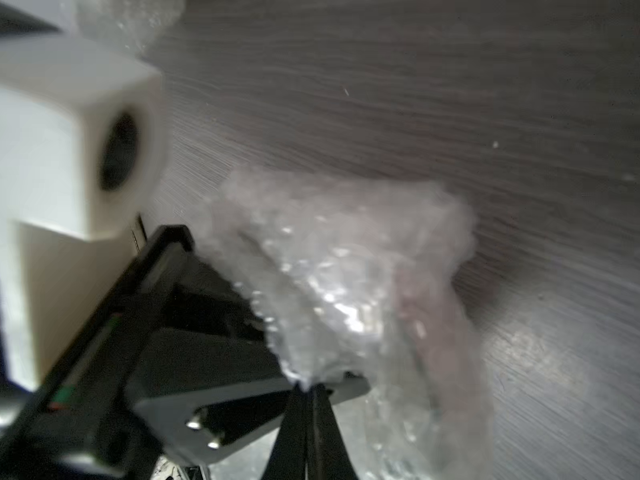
Prompt: How far from the camera would you say the spot at x=10, y=174 is?
Response: 4.6 centimeters

Prompt: At what distance from the camera does the spot at x=65, y=46 appear?
Response: 5.7 centimeters

Prompt: For this image, determine the depth of the spot at x=555, y=128.
Response: 8.1 centimeters

Prompt: Please report the distance between the lens and the spot at x=583, y=415.
Response: 9.9 centimeters

